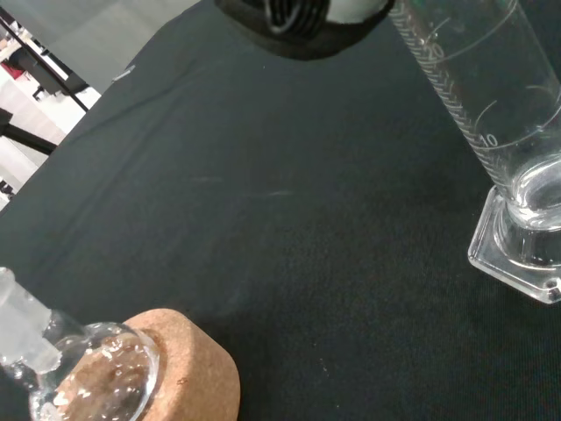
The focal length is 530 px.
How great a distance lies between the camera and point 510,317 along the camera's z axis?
16.5 cm

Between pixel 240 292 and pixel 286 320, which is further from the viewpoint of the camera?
pixel 240 292

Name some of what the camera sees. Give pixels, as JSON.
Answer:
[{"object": "cylinder", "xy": [491, 115]}]

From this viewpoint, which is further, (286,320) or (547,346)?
(286,320)

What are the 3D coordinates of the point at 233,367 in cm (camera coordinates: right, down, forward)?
(-2.0, 6.3, 21.6)

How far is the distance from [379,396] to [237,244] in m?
0.134

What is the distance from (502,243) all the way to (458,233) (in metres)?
0.028

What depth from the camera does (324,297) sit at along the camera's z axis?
8.63 inches

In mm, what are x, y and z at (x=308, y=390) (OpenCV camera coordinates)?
(9, 64, 191)

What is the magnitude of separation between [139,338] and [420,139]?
0.155m

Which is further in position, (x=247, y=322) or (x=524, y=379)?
(x=247, y=322)

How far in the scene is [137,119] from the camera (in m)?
0.590

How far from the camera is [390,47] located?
0.348 m

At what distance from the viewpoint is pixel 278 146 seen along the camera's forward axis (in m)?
0.341

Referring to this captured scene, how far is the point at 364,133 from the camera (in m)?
0.291

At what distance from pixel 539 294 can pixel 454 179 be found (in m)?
0.074

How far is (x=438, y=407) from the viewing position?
15.9 centimetres

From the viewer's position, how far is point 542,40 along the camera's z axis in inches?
10.19
